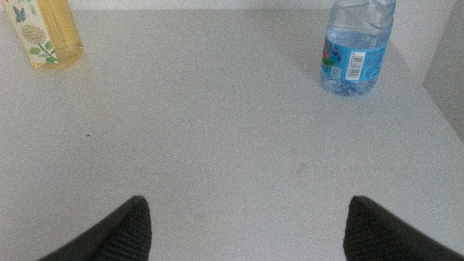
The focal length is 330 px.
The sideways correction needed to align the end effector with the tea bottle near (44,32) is 23.9 cm to the left.
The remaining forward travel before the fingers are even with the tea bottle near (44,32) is 32.1 cm.
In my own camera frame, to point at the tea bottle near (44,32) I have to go up.
